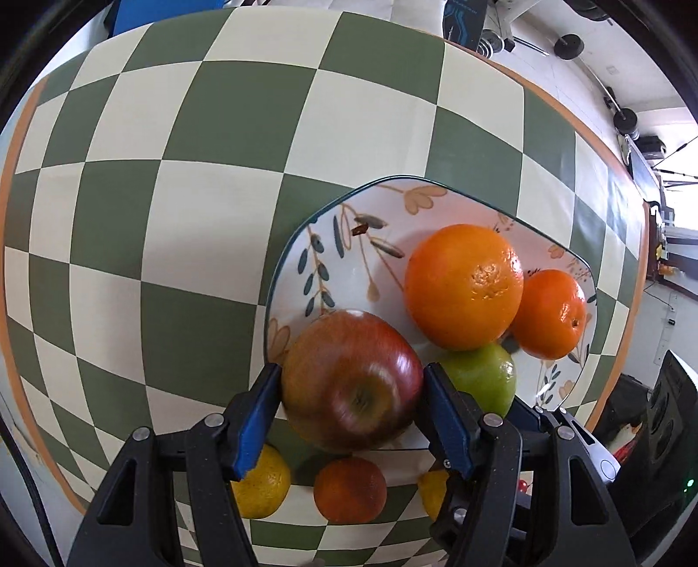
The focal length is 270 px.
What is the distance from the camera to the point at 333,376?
9.5 cm

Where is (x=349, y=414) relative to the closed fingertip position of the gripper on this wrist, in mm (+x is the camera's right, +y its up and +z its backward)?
(0, -10, 37)

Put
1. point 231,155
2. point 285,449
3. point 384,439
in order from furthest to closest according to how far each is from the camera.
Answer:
point 285,449 → point 231,155 → point 384,439

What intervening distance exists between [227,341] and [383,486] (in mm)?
145

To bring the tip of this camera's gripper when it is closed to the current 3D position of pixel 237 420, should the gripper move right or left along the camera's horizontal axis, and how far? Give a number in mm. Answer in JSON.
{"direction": "left", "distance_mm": 37}

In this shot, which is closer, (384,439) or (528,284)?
(384,439)

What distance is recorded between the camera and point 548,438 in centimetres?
6.2

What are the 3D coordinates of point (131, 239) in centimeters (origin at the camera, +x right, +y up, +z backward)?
(-13.6, 3.5, -12.2)

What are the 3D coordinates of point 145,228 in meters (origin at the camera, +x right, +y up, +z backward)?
(-0.125, 0.041, -0.123)

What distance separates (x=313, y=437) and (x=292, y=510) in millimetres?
178

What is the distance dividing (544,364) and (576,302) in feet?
0.303

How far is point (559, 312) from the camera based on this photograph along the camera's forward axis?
127mm

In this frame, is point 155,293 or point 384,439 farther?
point 155,293

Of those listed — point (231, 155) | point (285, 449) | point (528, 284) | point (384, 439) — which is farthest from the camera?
point (285, 449)

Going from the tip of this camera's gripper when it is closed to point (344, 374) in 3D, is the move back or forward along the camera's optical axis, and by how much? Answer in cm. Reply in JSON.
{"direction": "back", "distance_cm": 3.5}

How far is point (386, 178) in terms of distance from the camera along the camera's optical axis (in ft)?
0.383

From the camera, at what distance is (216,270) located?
5.43 inches

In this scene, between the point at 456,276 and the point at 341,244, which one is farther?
the point at 341,244

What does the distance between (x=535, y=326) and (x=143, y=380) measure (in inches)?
10.46

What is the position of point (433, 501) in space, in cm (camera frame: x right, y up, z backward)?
(7.1, -17.5, -16.9)

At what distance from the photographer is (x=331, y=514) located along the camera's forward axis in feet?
0.445

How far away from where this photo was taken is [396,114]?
0.135 m

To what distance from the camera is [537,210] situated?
16.7 centimetres

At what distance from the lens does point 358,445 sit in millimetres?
96

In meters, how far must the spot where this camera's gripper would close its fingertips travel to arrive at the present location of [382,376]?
0.036

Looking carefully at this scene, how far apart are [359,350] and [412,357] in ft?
0.080

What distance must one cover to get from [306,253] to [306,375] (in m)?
0.056
